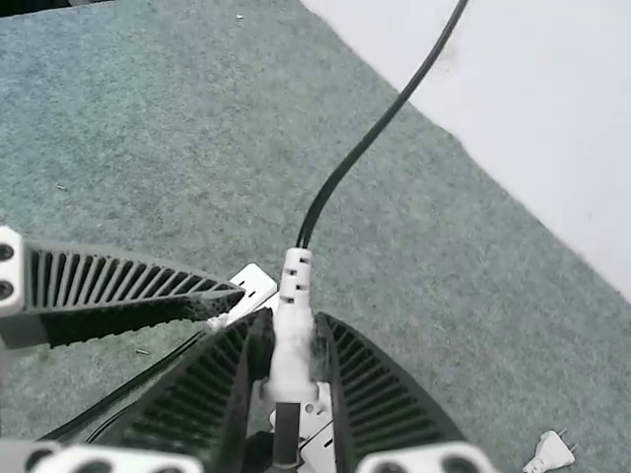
- Which of these two is further from the camera: the spot at pixel (21, 396), the spot at pixel (340, 49)?
a) the spot at pixel (340, 49)
b) the spot at pixel (21, 396)
- a
- From the viewpoint of this shot, is the spot at pixel (534, 197) under 20 cm away?
a) No
b) Yes
- a
- How distant is the spot at pixel (21, 396) from the spot at pixel (213, 67)?
a) 120.7 cm
b) 36.3 cm
c) 66.2 cm
- b
- In terms of distance to the camera, which is greater: the spot at pixel (139, 34) or the spot at pixel (289, 381)?
a) the spot at pixel (139, 34)
b) the spot at pixel (289, 381)
- a
